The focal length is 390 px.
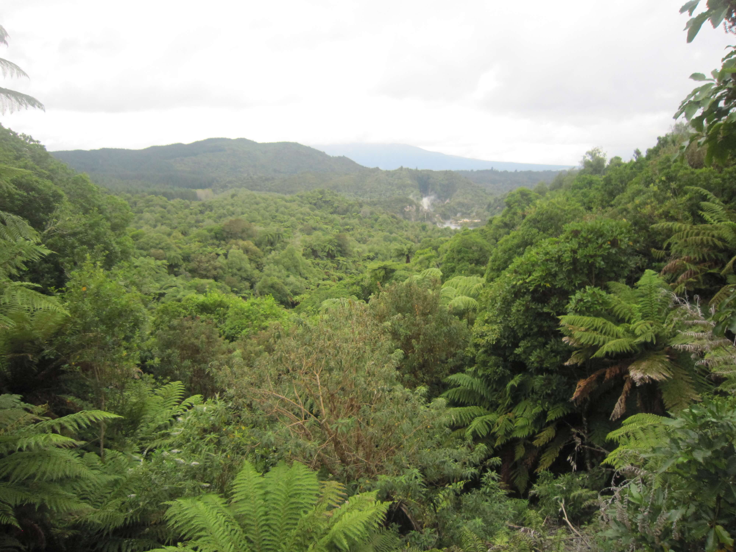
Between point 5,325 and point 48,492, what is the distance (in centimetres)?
187

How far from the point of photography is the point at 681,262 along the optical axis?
590cm

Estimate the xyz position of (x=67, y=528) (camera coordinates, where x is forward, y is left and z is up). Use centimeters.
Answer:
(303, 236, -198)

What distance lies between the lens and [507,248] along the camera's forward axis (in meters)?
12.0

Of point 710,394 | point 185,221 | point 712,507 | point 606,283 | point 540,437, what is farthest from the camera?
point 185,221

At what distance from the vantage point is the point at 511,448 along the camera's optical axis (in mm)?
6176

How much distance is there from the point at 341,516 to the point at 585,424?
410 cm

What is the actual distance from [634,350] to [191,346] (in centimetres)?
922

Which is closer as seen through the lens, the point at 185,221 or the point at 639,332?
the point at 639,332

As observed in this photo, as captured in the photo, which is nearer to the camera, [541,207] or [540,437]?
[540,437]

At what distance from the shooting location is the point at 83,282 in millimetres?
5445

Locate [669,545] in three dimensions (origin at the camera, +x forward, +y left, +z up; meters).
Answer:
(1.94, -1.52, -1.36)

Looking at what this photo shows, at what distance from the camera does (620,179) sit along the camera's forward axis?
2084 cm

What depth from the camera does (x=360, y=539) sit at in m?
2.90

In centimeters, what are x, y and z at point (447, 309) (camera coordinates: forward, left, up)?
(816, -168, -71)

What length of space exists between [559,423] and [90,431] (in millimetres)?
6438

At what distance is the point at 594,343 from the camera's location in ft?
16.2

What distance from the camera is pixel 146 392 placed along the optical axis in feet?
18.7

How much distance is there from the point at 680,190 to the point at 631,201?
11.3 feet

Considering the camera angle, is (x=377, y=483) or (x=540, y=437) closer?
(x=377, y=483)

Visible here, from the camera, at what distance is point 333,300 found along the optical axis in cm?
1318

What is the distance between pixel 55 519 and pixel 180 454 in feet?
2.99

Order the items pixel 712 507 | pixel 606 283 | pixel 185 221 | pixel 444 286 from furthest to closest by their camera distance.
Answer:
1. pixel 185 221
2. pixel 444 286
3. pixel 606 283
4. pixel 712 507
